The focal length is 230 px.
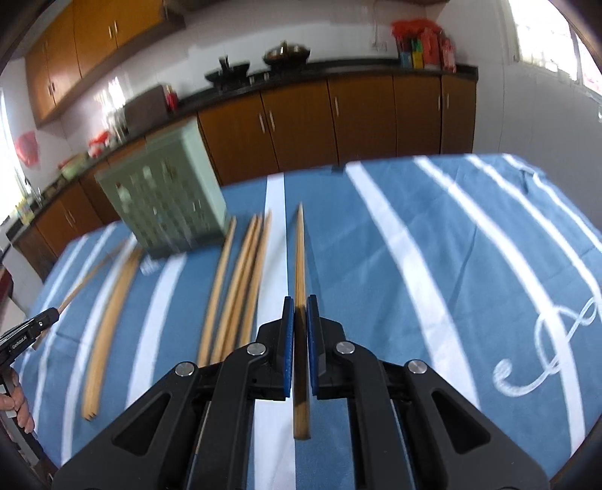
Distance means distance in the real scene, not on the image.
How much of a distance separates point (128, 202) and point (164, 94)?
1792mm

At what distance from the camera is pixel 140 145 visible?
109.5 centimetres

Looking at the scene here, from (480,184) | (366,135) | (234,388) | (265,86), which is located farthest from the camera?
(366,135)

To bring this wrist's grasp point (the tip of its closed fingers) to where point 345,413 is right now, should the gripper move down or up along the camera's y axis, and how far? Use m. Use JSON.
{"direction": "down", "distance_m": 0.073}

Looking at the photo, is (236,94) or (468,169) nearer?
(468,169)

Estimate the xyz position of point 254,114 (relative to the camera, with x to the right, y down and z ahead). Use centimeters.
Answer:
(-25.8, -72.6, 112.8)

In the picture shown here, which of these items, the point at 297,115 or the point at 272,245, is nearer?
the point at 272,245

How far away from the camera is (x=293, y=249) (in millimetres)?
243

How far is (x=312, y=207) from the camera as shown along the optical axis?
0.29 m

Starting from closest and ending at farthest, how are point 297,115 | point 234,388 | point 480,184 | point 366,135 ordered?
point 234,388, point 480,184, point 297,115, point 366,135

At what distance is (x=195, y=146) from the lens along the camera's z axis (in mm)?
206

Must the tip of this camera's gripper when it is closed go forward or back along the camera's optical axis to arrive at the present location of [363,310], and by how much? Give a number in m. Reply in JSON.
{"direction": "forward", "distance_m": 0.047}

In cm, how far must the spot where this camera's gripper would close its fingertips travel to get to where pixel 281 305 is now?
6.9

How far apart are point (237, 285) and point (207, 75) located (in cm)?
151.1

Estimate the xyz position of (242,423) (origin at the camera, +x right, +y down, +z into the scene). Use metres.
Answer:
(-0.014, 0.042, 0.042)

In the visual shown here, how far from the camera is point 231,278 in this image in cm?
22.7

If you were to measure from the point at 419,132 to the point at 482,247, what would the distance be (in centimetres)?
145.1

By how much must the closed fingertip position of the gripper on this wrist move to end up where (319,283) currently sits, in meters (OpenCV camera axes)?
(0.016, -0.003, 0.076)

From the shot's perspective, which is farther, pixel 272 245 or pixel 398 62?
pixel 398 62

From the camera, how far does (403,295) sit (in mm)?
177

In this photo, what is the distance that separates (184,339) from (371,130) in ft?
4.74

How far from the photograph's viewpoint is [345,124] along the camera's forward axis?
1232 mm

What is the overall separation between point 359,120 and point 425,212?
3.979 ft

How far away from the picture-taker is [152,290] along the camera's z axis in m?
0.23

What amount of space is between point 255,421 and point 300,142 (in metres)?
1.37

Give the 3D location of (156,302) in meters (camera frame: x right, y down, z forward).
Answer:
(-0.161, 0.064, 0.218)

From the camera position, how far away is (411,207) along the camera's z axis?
26.1 cm
